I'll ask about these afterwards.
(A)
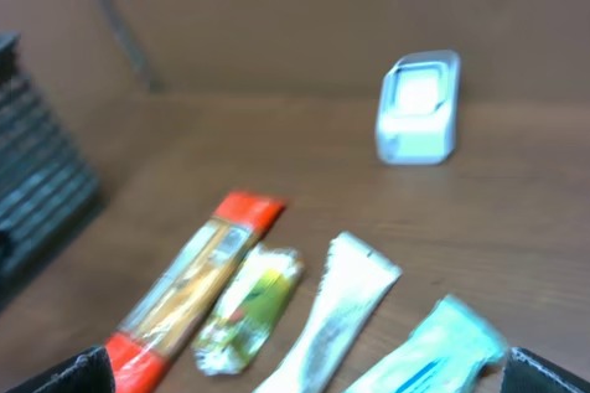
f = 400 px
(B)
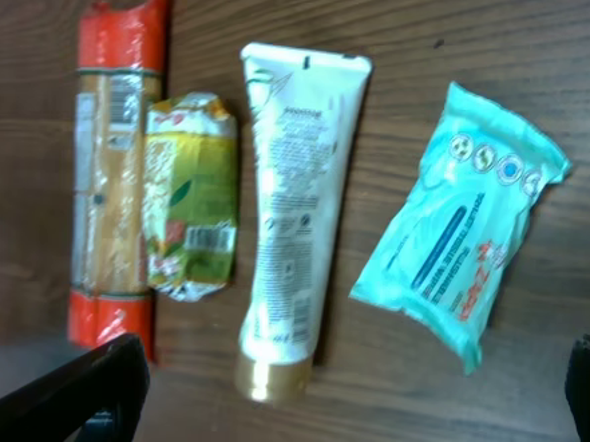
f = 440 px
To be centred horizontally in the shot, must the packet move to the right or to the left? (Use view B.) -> Left.
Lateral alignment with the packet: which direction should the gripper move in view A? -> Right.
